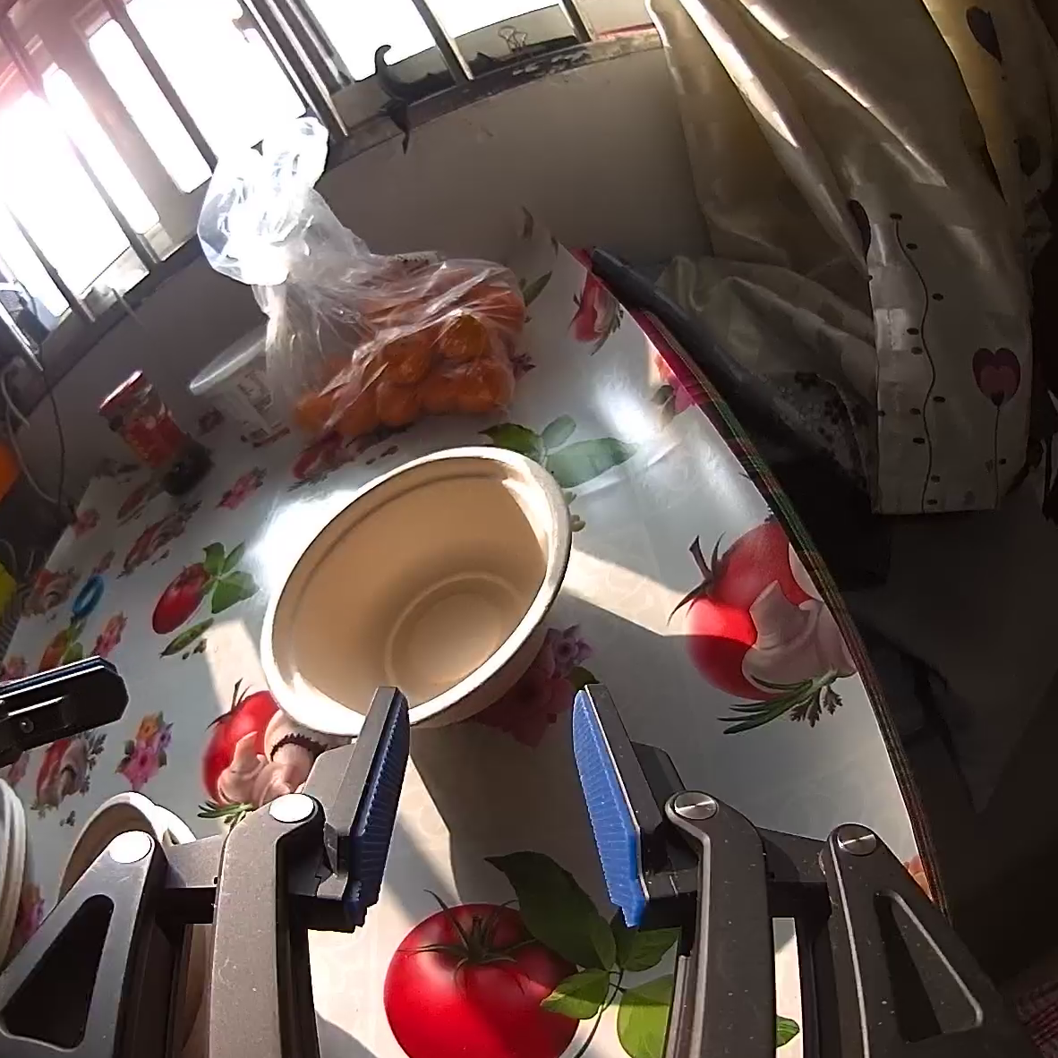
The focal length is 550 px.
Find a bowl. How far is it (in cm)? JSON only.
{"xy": [414, 578], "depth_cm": 25.7}
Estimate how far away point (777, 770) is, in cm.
14.5
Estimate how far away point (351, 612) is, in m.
0.24
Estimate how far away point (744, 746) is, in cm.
15.6
